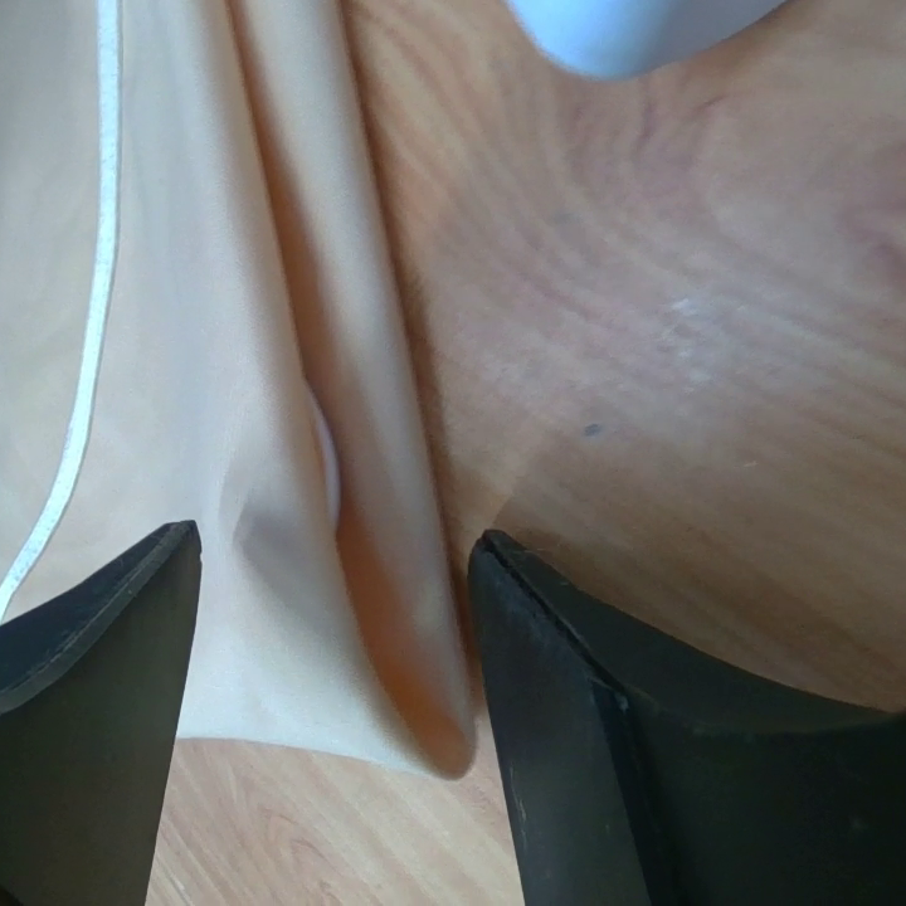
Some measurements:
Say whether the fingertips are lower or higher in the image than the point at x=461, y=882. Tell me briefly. The fingertips are higher in the image.
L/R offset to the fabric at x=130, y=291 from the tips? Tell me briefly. Around 5.6 centimetres to the left.
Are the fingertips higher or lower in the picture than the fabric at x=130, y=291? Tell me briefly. The fingertips are lower in the picture.
